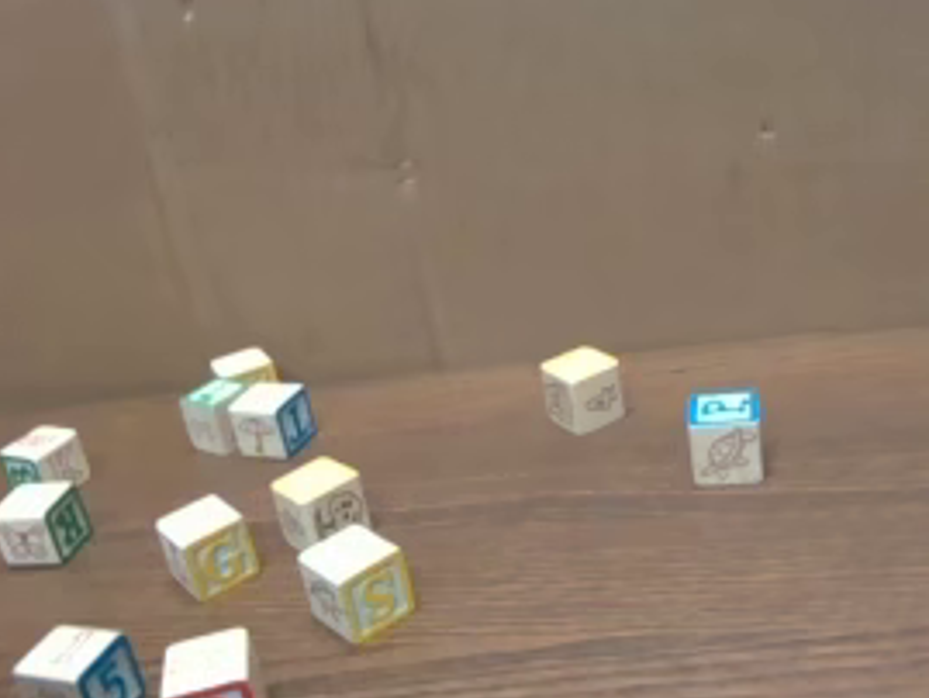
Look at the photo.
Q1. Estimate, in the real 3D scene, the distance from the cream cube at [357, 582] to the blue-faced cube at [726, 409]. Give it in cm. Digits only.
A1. 17.6

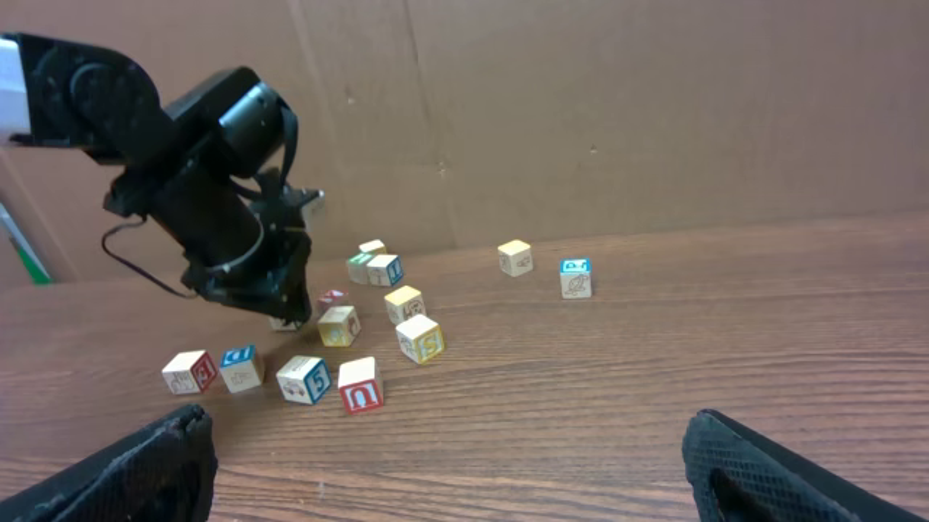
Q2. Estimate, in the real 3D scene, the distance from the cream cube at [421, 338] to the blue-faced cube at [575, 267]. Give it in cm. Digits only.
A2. 17.3

